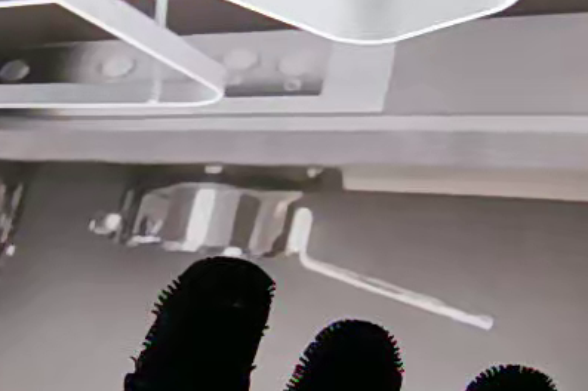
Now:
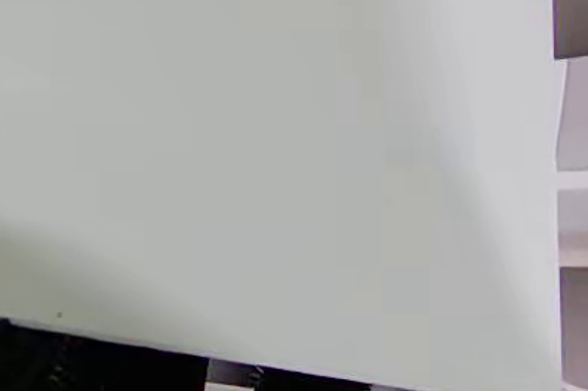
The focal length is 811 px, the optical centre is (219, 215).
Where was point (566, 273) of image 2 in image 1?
[387, 196]
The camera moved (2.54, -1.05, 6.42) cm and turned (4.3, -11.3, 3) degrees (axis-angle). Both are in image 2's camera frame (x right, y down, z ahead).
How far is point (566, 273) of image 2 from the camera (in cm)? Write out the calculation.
In image 1: (387, 196)
Lens distortion: small
Corrected for the turn = (387, 196) rotated by (-4.3, 11.3, -3) degrees = (564, 244)
Shift in y = 244 − 273 = -29 px
Pixels from centre = 244 − 215 = 29 px
Depth = (focal length × move down − pixels from centre × move ahead) ÷ shift = (811 × (-1.05) − 29 × 6.42) ÷ (-29) = (-851.55 − 186.18) ÷ (-29) = -1037.73 ÷ (-29) = 35.8 cm
